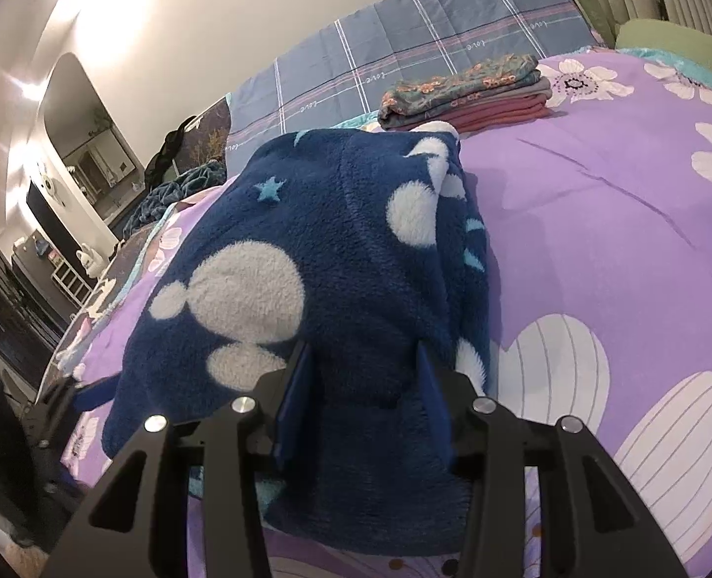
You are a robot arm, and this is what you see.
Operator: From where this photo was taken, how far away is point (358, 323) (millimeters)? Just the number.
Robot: 111
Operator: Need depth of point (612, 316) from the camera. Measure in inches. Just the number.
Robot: 4.1
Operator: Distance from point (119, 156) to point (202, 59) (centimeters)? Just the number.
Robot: 309.0
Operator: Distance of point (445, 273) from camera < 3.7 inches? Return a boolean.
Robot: False
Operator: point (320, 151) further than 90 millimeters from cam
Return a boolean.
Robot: True
